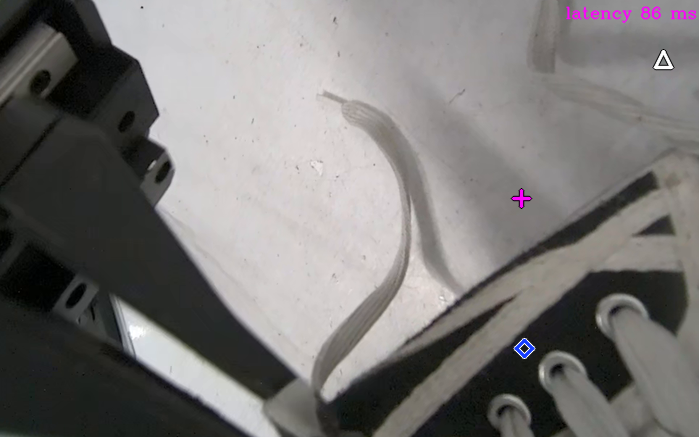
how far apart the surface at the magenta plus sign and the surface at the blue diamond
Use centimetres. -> 6.4 cm.
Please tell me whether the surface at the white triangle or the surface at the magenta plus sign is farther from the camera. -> The surface at the magenta plus sign.
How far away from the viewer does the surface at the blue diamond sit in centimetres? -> 10.4 cm.
